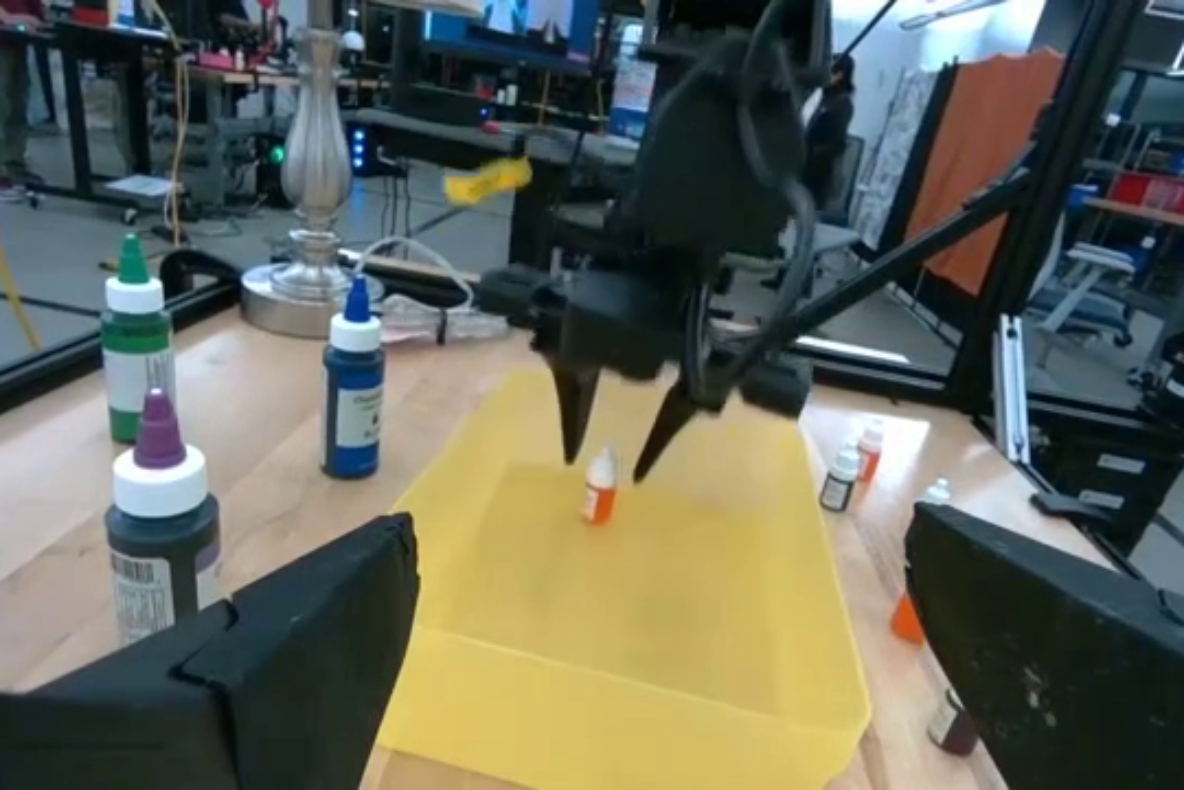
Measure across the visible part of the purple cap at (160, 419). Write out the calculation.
Real size ≈ 2.5 cm
Opposite edges: (160, 391), (160, 468)
Apparent size = 468 − 391 = 77 px
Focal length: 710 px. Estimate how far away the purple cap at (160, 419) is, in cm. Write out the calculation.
Depth = focal length × real size / apparent size = 710 × 2.5 / 77 = 23.1 cm
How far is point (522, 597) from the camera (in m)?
0.35
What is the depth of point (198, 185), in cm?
360.0
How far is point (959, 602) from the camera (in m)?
0.09
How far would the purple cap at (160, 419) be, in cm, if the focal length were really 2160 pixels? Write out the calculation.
Depth = focal length × real size / apparent size = 2160 × 2.5 / 77 = 70.1 cm
